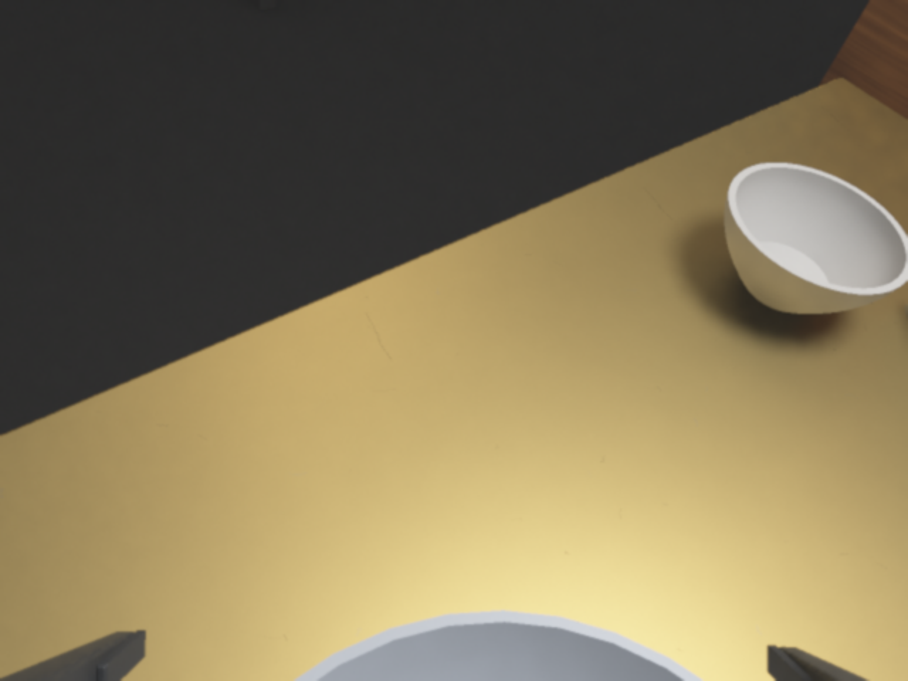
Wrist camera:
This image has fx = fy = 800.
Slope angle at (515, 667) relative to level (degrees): 57
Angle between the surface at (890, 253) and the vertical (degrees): 18
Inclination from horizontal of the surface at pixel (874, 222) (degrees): 75
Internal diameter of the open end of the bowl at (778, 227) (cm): 7.8
